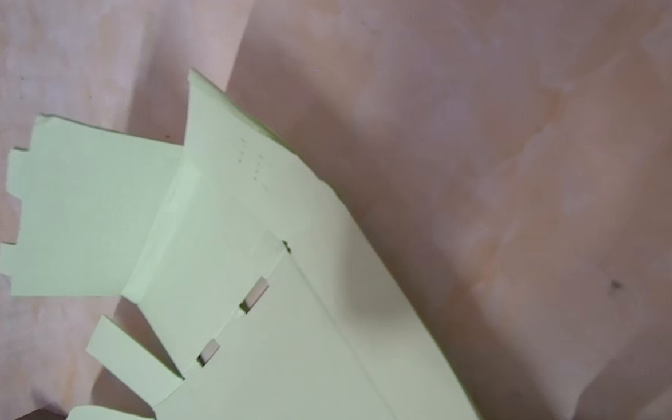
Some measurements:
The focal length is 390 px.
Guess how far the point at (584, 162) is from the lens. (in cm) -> 7.6 centimeters.
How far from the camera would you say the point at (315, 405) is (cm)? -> 13.0 centimeters.
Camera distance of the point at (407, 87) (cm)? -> 10.2 centimeters.
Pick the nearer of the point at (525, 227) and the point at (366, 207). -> The point at (525, 227).
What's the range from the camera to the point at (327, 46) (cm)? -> 11.7 centimeters.
